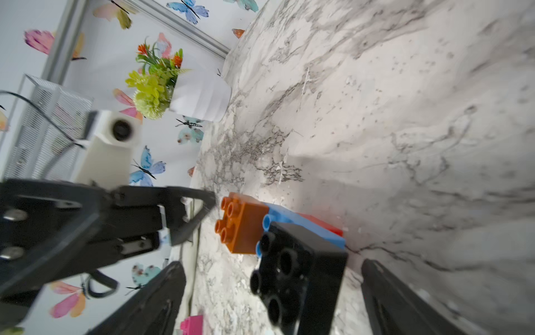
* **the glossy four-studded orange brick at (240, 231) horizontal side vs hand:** left
